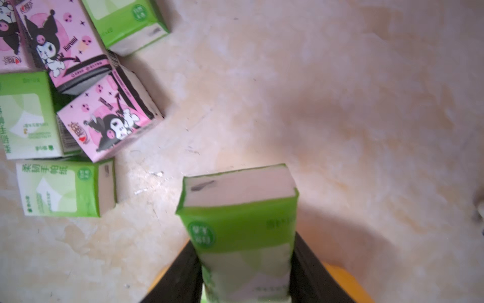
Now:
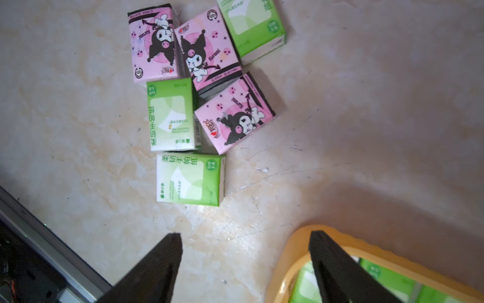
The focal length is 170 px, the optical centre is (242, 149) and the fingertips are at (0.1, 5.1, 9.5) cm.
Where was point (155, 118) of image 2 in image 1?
[5, 121]
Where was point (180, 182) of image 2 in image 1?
[49, 194]
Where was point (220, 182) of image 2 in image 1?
[99, 192]
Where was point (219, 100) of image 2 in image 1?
[85, 100]
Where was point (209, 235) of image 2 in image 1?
[106, 243]
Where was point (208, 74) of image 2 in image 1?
[66, 67]
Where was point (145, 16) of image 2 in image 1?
out of view
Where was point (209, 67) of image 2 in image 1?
[66, 59]
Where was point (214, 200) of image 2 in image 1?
[93, 211]
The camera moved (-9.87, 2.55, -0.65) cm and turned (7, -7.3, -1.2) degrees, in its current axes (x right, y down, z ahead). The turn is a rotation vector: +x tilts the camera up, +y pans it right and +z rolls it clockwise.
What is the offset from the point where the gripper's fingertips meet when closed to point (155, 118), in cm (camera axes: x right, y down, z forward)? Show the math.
Same point in image 1: (5, 121)
Lens distortion: small
Without the rotation = (5, 121) rotated by (-7, 7.3, 1.2) degrees = (62, 141)
Parallax in x = 62 - 155 = -93 px
Pixels from centre = 62 - 242 = -180 px
Depth = (focal length * move right - pixels from centre * move ahead) / parallax = (170 * (-9.87) - (-180) * (-0.65)) / (-93) = (-1677.9 - 117) / (-93) = -1794.9 / (-93) = 19.3 cm
Right of the camera ~ -9.9 cm
Down from the camera ~ -3.3 cm
From the fingertips = (right, down, depth) - fingertips = (-9.9, -3.3, 19.3) - (0.1, 5.1, 9.5) = (-10.0, -8.4, 9.8) cm
Between the fingers? no
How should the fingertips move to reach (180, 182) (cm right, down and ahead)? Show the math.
Same point in image 1: (49, 194)
Lens distortion: small
Without the rotation = (49, 194) rotated by (-7, 7.3, 1.2) degrees = (86, 206)
Parallax in x = 86 - 180 = -94 px
Pixels from centre = 86 - 242 = -156 px
Depth = (focal length * move right - pixels from centre * move ahead) / parallax = (170 * (-9.87) - (-156) * (-0.65)) / (-94) = (-1677.9 - 101.4) / (-94) = -1779.3 / (-94) = 18.9 cm
Right of the camera ~ -6.9 cm
Down from the camera ~ 3.4 cm
From the fingertips = (right, down, depth) - fingertips = (-6.9, 3.4, 18.9) - (0.1, 5.1, 9.5) = (-7.0, -1.7, 9.4) cm
Between the fingers? no
